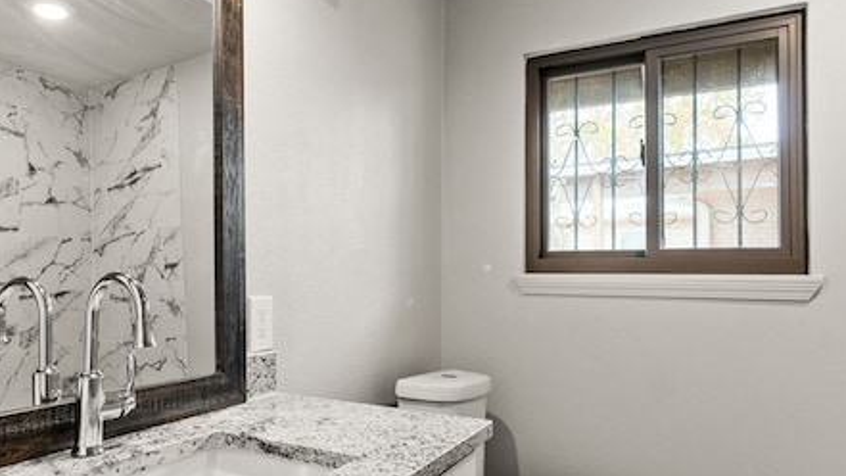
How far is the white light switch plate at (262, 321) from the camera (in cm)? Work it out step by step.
Endpoints: (260, 295), (261, 354)
Real span ≈ 13.8 cm
Span in the image = √((261 − 260)² + (354 − 295)²) = 59 px
Focal length ≈ 600 px
Depth = focal length × real span ÷ span in the image = 600 × 13.8 ÷ 59 = 140.3 cm
